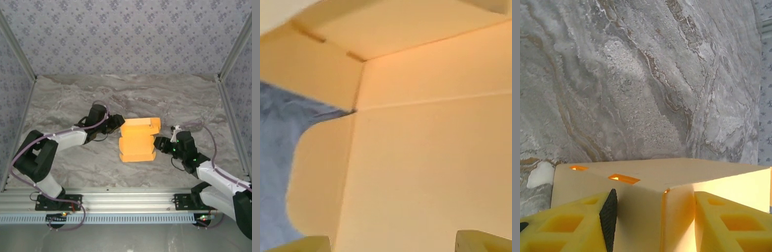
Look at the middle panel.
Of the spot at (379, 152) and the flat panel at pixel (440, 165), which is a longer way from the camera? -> the spot at (379, 152)
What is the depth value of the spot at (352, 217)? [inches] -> 9.9 inches
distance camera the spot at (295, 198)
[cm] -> 26.3 centimetres
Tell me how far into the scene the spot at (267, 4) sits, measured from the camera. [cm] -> 17.7 centimetres
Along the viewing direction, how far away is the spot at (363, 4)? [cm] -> 19.7 centimetres
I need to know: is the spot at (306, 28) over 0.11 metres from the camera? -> yes
